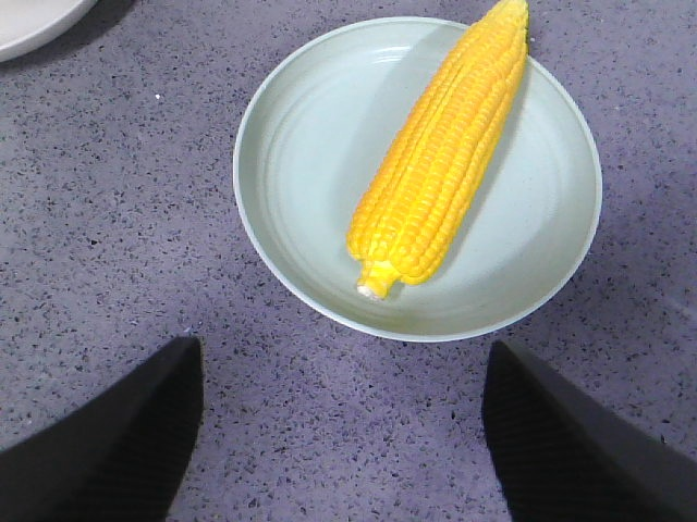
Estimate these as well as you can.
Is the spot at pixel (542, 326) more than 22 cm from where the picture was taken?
yes
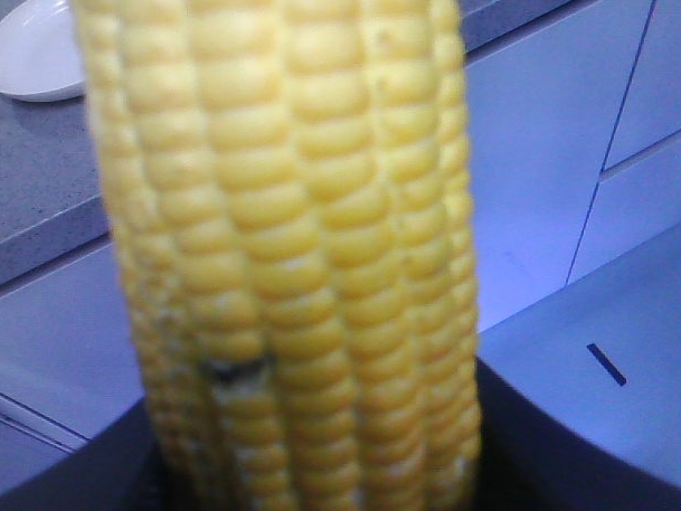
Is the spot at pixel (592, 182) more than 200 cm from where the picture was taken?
no
